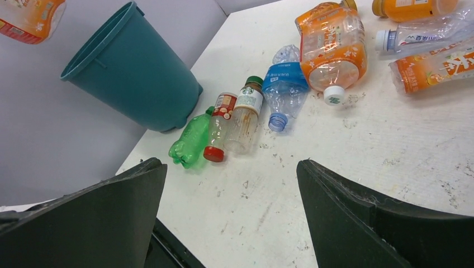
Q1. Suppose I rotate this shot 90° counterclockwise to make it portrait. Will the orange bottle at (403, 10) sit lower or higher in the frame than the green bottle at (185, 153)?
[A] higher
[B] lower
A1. A

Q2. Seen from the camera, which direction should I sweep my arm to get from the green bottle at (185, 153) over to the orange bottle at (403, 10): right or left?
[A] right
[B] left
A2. A

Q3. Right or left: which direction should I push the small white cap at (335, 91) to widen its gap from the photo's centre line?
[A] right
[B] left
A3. A

